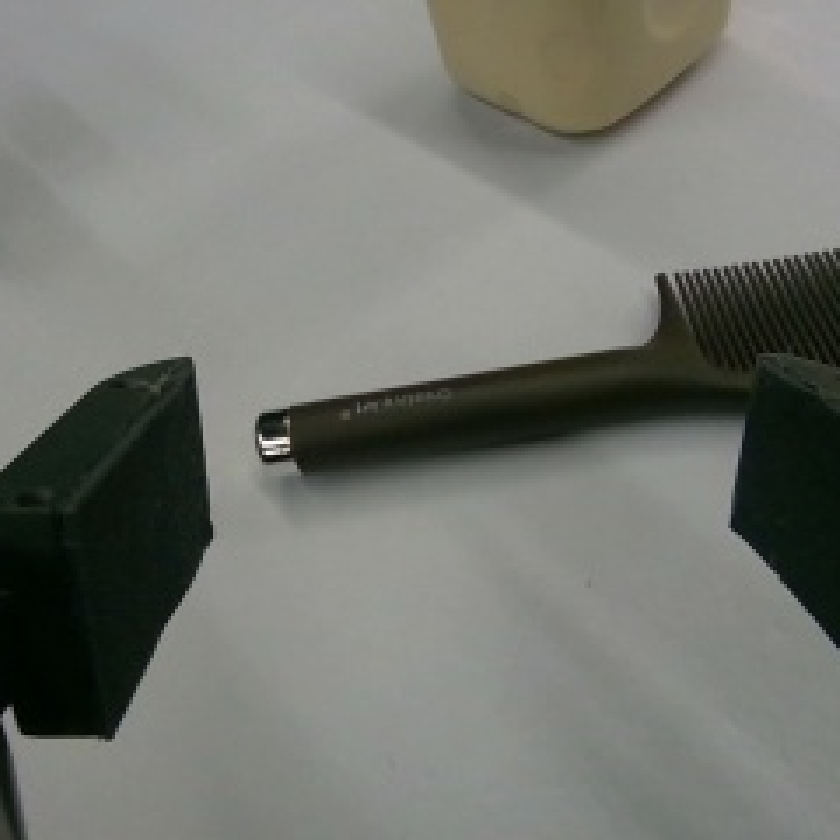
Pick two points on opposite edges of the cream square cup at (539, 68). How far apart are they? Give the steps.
Actual size: about 8.4 cm
Opposite edges: (446, 68), (691, 68)
Size in pixels = 691 - 446 = 245 px
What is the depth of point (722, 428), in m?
0.189
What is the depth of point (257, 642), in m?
0.187
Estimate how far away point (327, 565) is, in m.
0.194
